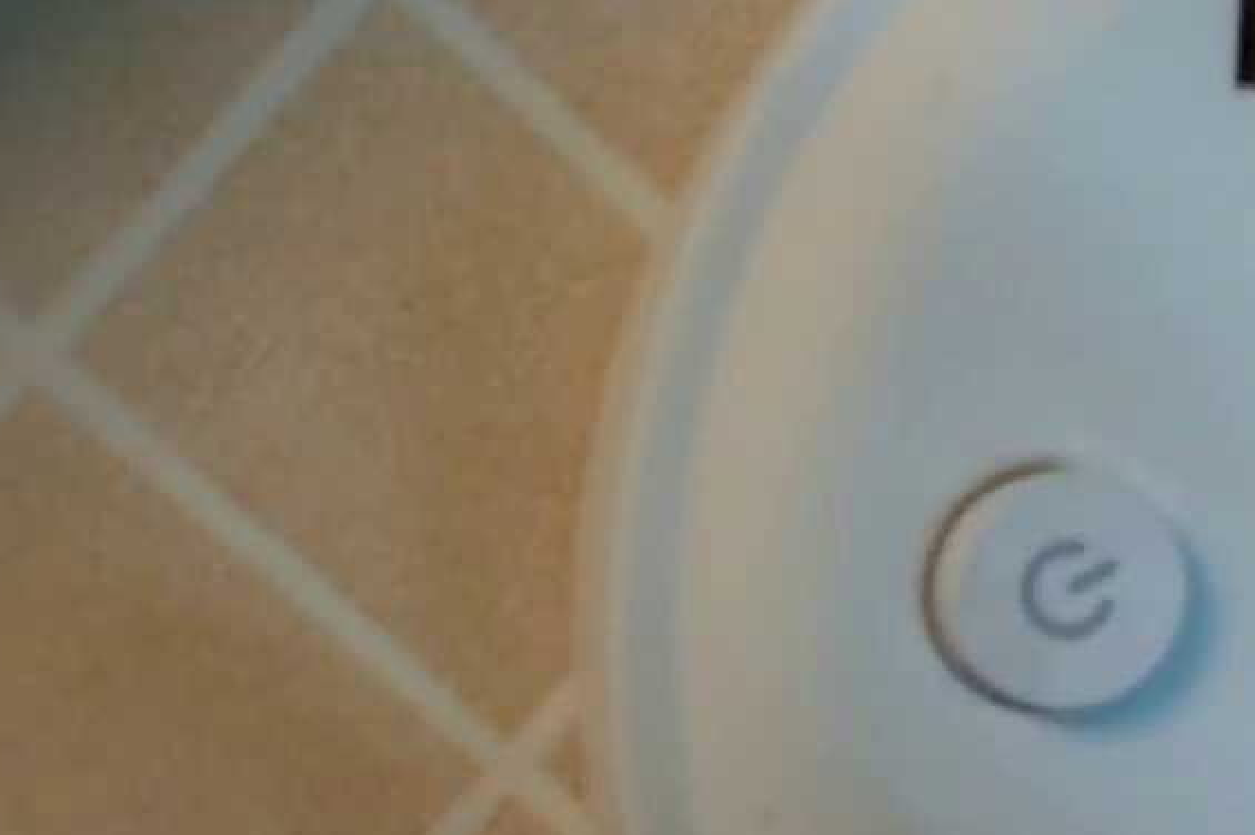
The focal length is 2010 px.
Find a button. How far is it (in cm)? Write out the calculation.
Pixel: (1058, 598)
Endpoints: (931, 576), (1189, 605)
Size in the image = √((1189 − 931)² + (605 − 576)²) = 260 px
True size ≈ 1.6 cm
Depth = focal length × true size ÷ size in the image = 2010 × 1.6 ÷ 260 = 12.4 cm
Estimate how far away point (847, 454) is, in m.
0.118
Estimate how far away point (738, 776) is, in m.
0.120
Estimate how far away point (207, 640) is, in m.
0.144
